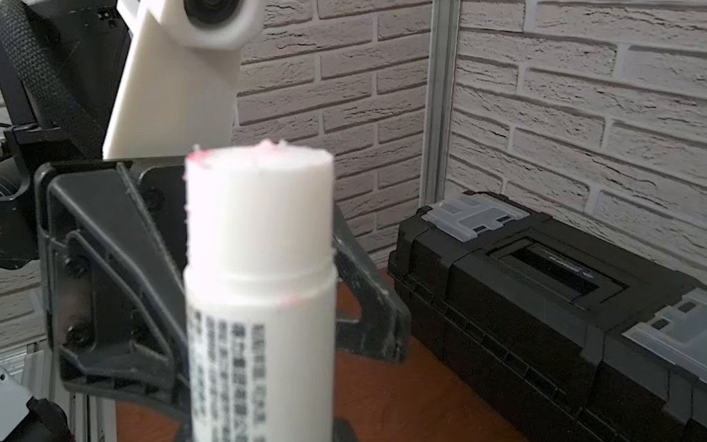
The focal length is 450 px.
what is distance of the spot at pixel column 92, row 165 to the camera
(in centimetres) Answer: roughly 14.5 centimetres
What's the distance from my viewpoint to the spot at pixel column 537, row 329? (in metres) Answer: roughly 0.545 metres
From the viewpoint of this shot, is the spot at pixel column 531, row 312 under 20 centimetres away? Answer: no
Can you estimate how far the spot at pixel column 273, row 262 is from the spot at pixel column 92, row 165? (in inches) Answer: roughly 4.8 inches
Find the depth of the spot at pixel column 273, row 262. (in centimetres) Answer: roughly 5.9 centimetres
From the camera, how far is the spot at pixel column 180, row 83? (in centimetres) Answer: roughly 14.7 centimetres
